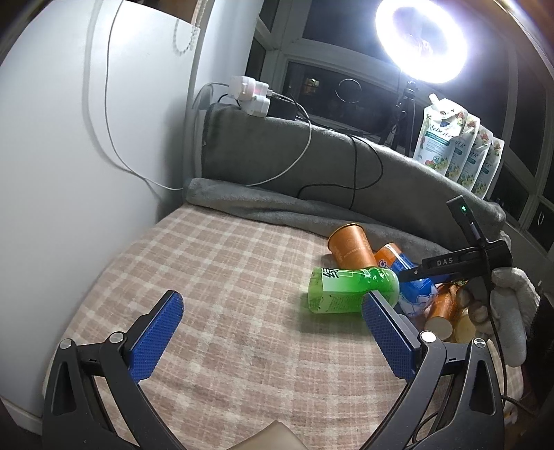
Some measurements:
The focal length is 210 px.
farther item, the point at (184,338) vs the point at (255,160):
the point at (255,160)
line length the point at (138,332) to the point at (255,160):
0.398 m
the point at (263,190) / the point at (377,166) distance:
0.236 m
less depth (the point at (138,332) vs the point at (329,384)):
the point at (138,332)
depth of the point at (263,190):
0.430 m
